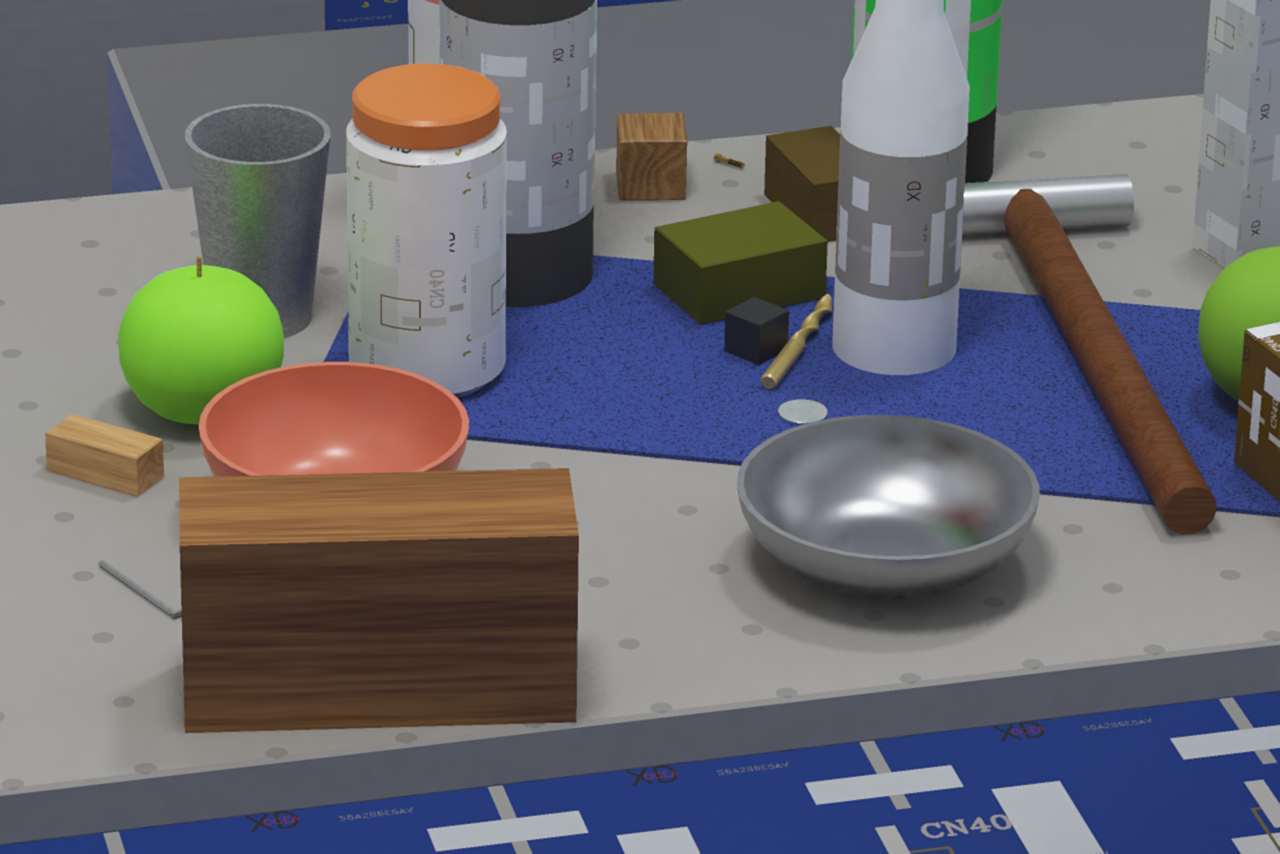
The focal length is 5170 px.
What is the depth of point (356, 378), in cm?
238.3
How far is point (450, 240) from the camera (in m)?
2.400
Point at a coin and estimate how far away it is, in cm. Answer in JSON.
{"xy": [802, 412], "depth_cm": 243.6}
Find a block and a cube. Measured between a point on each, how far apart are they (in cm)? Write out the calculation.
Block: at (378, 600), depth: about 215.7 cm
Cube: at (651, 156), depth: about 263.6 cm
Gap in the image plane: about 24.0 cm
Depth gap = 263.6 - 215.7 = 47.9 cm
Distance = sqrt(gap in the image plane^2 + depth gap^2) = sqrt(24.0^2 + 47.9^2) = 53.6 cm
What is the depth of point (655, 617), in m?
2.272
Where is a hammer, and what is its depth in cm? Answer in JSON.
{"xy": [1094, 324], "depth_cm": 247.6}
